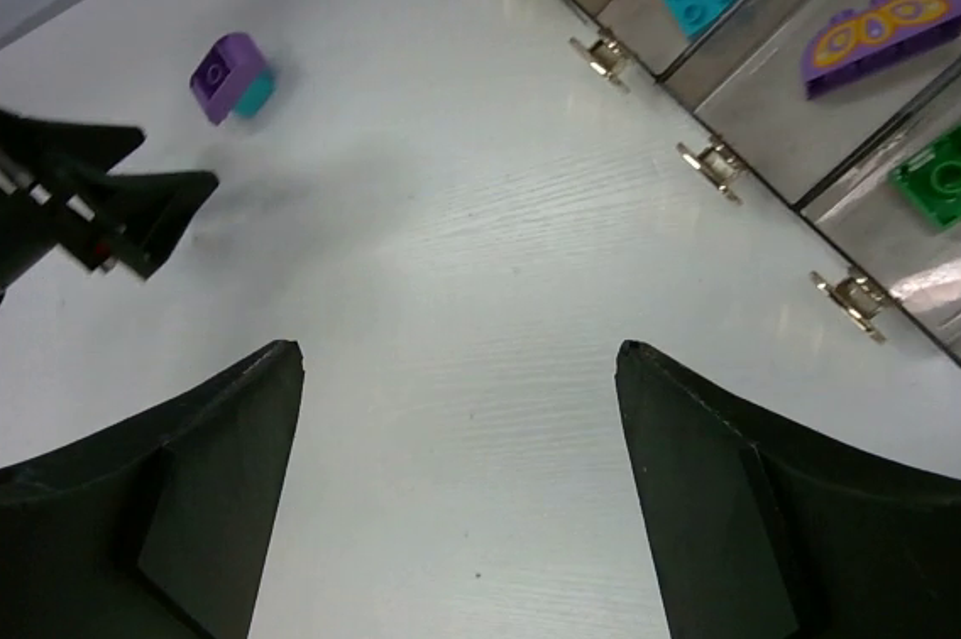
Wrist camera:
(1) Planning a pinch grasp on the purple brick at (234,61): how wide is it? A rough figure will do.
Solution: 6 centimeters
(2) what is distance of the purple brick at (234,61) to the camera
A rough figure will do.
Solution: 46 centimeters
(3) In three-dimensional space, how far apart are the purple lego at (904,26) and the green lego at (953,178)? A rough figure will do.
Solution: 7 centimeters
